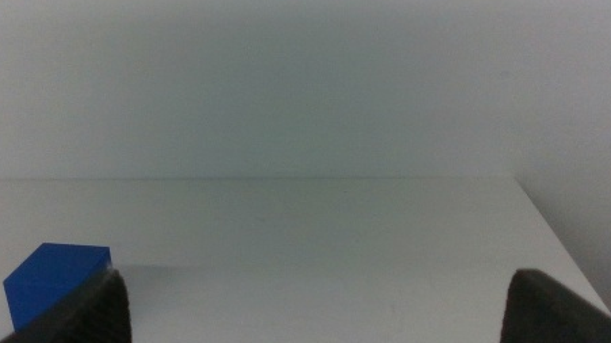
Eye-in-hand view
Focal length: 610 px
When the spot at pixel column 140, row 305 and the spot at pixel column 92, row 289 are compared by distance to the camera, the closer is the spot at pixel column 92, row 289.
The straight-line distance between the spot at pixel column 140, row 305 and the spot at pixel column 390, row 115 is 32.2 cm.
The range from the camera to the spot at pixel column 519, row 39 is 60.8 cm.
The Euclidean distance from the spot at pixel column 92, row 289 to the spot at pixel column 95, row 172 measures 59.4 cm.
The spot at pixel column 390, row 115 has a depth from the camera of 63.9 cm.
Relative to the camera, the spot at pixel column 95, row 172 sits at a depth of 66.4 cm.
